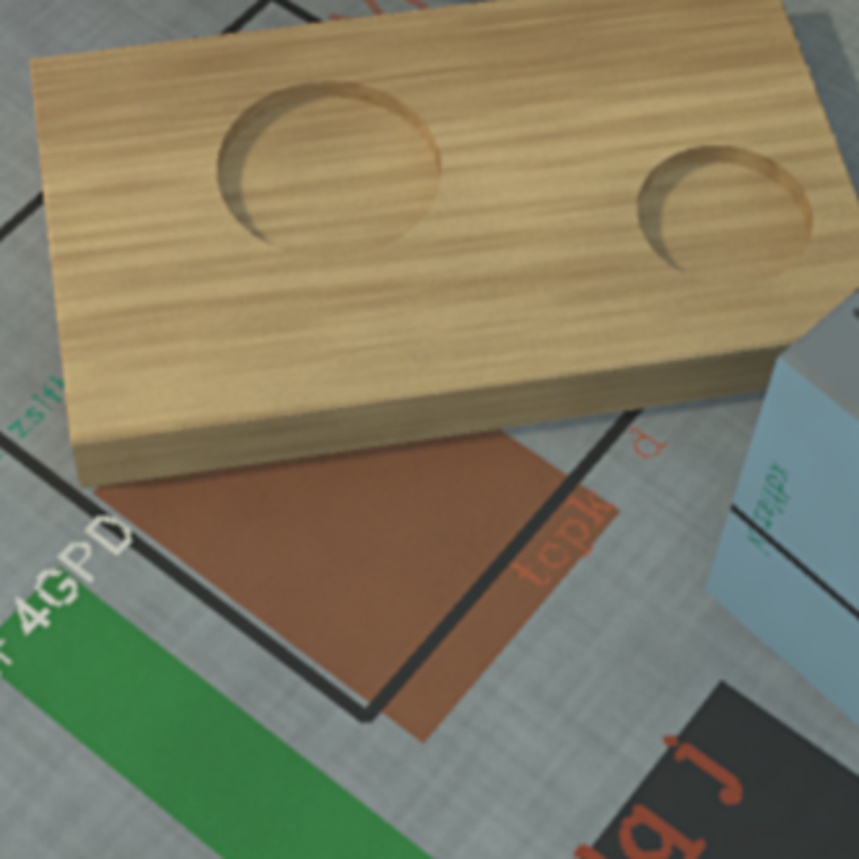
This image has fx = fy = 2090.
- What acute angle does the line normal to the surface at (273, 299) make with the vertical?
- 0 degrees
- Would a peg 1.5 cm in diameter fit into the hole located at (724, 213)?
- yes
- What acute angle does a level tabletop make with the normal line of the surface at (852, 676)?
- 0 degrees
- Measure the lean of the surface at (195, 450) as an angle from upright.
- 0 degrees
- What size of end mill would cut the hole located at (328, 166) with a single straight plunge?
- 3.3 cm
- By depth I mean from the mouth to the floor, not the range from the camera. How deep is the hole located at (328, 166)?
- 0.4 cm
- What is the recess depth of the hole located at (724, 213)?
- 0.4 cm
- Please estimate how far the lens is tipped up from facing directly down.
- 31 degrees
